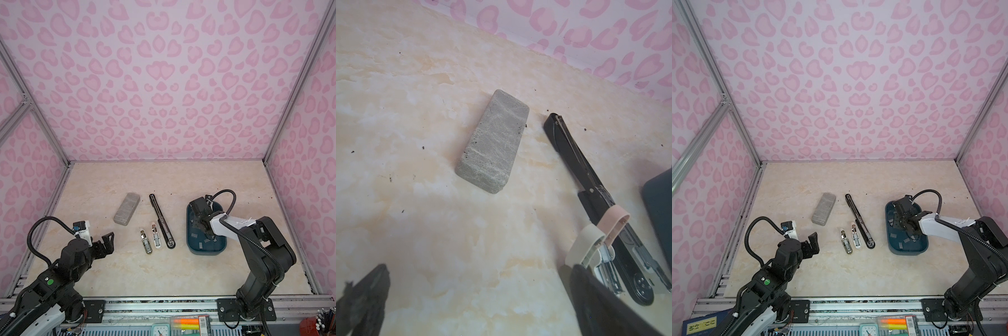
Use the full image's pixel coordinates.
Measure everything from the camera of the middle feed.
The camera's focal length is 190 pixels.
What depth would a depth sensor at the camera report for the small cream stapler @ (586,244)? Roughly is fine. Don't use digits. Nineteen centimetres.
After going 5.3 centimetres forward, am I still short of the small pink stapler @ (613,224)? Yes.
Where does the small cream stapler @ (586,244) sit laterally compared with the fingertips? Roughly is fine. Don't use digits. Right: eleven centimetres.
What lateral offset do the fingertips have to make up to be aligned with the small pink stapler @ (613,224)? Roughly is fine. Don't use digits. Right: sixteen centimetres.
